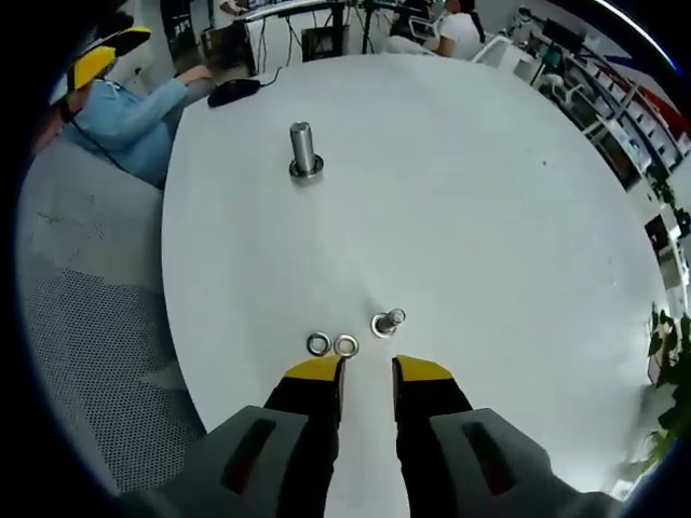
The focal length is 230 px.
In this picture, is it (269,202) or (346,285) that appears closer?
(346,285)

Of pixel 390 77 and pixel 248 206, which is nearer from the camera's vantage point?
pixel 248 206

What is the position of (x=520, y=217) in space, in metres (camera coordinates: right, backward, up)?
(0.202, -0.234, 0.051)

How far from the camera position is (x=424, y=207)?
0.226 m

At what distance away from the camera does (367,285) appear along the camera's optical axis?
0.625 ft

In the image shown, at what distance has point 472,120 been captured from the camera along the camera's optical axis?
31.4 centimetres

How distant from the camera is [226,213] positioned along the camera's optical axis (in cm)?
21.1

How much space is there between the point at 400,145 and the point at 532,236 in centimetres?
20.5

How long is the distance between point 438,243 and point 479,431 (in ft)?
0.597

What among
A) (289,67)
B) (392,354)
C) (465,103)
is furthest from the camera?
(289,67)

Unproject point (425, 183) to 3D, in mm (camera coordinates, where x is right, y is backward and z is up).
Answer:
(73, -239, 82)

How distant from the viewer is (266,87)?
0.330m

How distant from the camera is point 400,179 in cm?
23.9

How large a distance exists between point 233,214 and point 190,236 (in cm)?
5.9

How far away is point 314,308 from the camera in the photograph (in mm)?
180

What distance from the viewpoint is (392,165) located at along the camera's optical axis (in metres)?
0.247

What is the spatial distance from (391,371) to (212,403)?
0.532 ft

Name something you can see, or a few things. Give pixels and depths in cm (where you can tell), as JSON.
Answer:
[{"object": "white table", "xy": [486, 194], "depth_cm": 24.2}, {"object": "taller stud", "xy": [303, 149], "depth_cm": 19.0}, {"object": "short stud", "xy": [388, 321]}]
